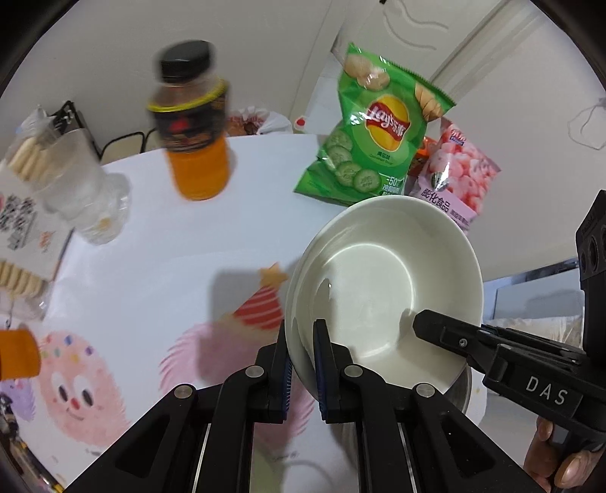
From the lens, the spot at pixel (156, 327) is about 20cm away.
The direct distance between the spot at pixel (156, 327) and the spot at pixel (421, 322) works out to 23cm.
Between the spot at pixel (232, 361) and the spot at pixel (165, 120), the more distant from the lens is the spot at pixel (232, 361).
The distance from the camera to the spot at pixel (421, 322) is 13cm.
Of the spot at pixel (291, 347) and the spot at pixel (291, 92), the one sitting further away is the spot at pixel (291, 92).
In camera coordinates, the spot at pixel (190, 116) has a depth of 12cm.
